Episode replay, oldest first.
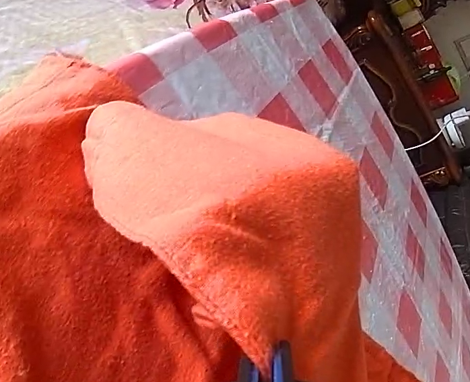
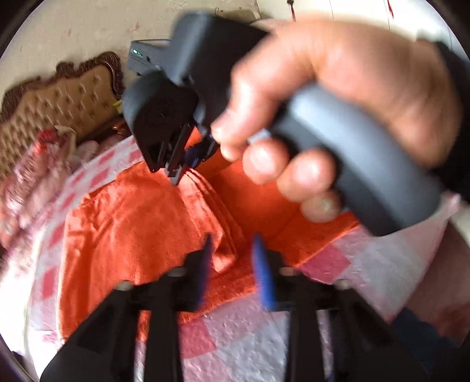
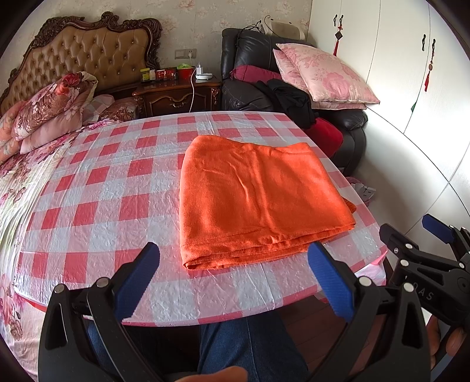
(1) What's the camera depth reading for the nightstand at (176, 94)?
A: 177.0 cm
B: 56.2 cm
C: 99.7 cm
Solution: C
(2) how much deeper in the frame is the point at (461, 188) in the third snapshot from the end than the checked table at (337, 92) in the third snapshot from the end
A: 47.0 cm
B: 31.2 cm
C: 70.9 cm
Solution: C
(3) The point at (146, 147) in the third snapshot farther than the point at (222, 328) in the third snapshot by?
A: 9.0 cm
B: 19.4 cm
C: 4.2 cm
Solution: B
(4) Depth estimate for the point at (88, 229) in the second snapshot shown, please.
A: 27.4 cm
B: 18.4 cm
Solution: B
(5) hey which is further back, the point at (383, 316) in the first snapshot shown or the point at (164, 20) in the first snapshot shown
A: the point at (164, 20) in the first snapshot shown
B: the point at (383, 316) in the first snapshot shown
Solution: A
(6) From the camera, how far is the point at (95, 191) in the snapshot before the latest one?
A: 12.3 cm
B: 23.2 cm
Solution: B
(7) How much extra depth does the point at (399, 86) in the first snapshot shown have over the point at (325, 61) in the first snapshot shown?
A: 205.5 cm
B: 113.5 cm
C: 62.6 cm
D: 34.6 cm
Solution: C
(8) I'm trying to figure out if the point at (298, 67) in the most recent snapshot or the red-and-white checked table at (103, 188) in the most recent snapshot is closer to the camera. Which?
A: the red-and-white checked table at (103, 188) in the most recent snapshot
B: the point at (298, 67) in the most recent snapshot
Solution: A
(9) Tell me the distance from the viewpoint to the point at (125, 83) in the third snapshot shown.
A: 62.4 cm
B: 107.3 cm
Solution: B
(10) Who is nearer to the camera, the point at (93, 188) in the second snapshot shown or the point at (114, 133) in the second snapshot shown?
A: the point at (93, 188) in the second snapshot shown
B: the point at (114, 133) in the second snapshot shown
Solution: A
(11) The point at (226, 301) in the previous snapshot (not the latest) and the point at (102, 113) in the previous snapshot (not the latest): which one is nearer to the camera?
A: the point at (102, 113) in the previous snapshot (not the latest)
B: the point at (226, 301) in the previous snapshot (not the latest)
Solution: B
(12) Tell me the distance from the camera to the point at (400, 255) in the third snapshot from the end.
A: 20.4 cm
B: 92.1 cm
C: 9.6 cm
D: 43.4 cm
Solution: D
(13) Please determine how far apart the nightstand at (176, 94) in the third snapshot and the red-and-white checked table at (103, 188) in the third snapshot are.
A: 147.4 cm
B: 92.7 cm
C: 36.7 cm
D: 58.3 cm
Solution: B
